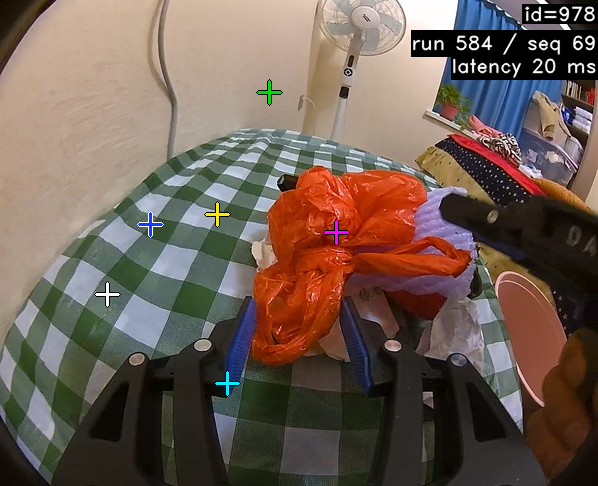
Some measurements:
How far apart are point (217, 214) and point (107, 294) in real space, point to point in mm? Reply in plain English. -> 131 mm
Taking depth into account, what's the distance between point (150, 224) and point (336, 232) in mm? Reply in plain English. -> Somewhere around 171 mm.
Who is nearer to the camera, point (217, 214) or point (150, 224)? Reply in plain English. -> Point (150, 224) is closest.
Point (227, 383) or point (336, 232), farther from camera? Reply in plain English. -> It would be point (336, 232).
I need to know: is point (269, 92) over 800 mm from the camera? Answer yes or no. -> no
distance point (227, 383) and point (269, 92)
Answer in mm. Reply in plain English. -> roughly 732 mm
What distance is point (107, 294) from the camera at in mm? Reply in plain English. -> Close to 117 mm.
